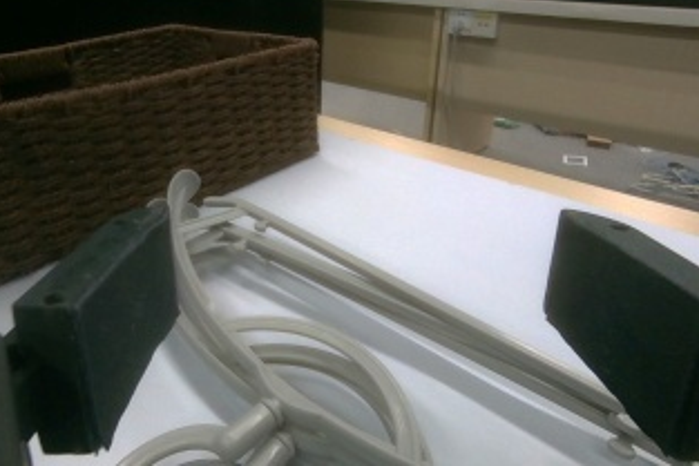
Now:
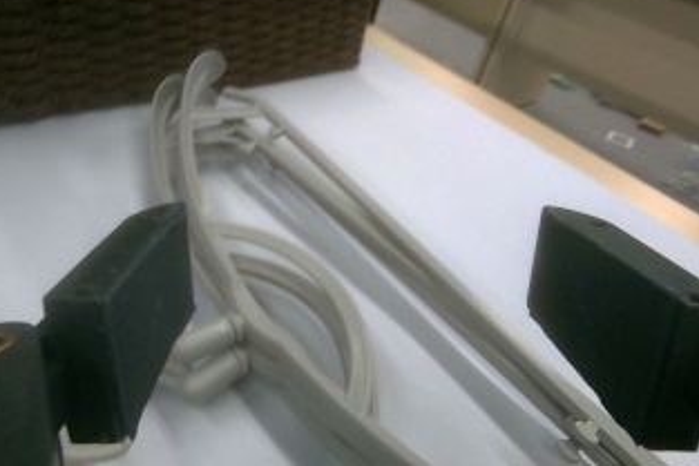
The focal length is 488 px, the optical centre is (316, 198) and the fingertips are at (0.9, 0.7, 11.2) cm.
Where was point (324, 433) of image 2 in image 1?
out of view
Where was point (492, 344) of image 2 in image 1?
[518, 364]
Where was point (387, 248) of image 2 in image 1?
[395, 303]
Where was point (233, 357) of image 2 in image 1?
[278, 443]
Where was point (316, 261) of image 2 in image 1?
[332, 333]
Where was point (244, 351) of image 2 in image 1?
[287, 433]
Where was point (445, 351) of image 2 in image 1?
[476, 385]
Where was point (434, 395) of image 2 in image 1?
[478, 430]
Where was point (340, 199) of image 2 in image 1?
[338, 270]
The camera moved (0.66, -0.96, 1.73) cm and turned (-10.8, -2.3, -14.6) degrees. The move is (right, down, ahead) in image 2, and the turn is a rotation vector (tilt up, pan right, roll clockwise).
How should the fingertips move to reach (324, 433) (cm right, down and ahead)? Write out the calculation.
In image 1: out of view, so can't triangulate
Estimated depth ≈ 19.9 cm
Right of the camera = (x − centre x) × depth / focal length = (324 − 316) × 19.9 / 488 = 0.3 cm
Down from the camera = (y − centre y) × depth / focal length = (433 − 198) × 19.9 / 488 = 9.6 cm
From the fingertips = (right, down, depth) − fingertips = (0.3, 9.6, 19.9) − (0.9, 0.7, 11.2) = (-0.6, 8.9, 8.7) cm
Between the fingers? no
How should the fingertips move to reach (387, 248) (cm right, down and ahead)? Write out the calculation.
In image 1: (395, 303)
Lens distortion: small
With the camera's turn undone = (395, 303) rotated by (10.8, 2.3, 14.6) degrees = (396, 229)
Shift in y = 229 − 248 = -19 px
Pixels from centre = 229 − 198 = 31 px
Depth = (focal length × move down − pixels from centre × move ahead) / shift = (488 × (-0.96) − 31 × 1.73) / (-19) = (-468.48 − 53.63) / (-19) = -522.11 / (-19) = 27.5 cm
Right of the camera = (x − centre x) × depth / focal length = (387 − 316) × 27.5 / 488 = 4.0 cm
Down from the camera = (y − centre y) × depth / focal length = (248 − 198) × 27.5 / 488 = 2.8 cm
From the fingertips = (right, down, depth) − fingertips = (4.0, 2.8, 27.5) − (0.9, 0.7, 11.2) = (3.1, 2.1, 16.3) cm
Between the fingers? no
